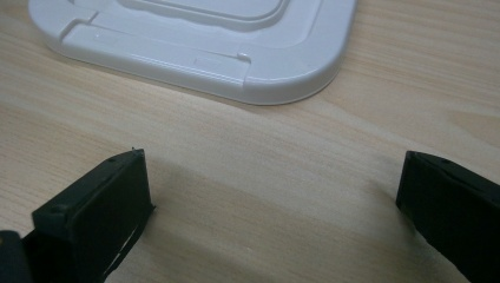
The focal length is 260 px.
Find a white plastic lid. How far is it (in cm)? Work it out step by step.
Pixel: (252, 51)
Edges: (59, 52), (343, 52)
Apparent size = 343 - 59 = 284 px
True size ~ 13.9 cm
Depth = focal length * true size / apparent size = 260 * 13.9 / 284 = 12.7 cm
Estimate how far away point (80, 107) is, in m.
0.118
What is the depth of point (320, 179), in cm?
10.1
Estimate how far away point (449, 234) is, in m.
0.067
